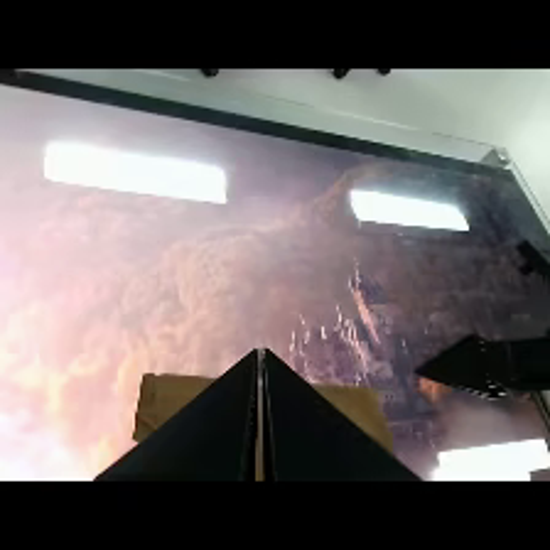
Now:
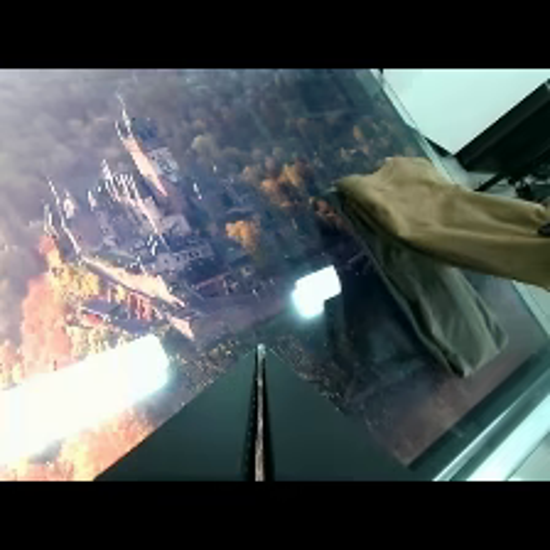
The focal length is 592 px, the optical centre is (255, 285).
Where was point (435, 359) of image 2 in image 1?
out of view
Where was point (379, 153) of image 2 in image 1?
out of view
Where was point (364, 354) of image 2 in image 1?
out of view
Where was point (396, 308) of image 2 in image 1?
out of view
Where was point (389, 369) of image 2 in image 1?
out of view
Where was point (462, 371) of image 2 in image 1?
out of view
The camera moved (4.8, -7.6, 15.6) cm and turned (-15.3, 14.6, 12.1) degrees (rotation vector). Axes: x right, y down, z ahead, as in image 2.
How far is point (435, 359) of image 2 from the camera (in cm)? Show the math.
Match in image 1: out of view, so can't triangulate
Depth by eye ≈ 86.4 cm
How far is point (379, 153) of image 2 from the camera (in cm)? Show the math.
Match in image 1: out of view, so can't triangulate
Depth by eye ≈ 103.4 cm
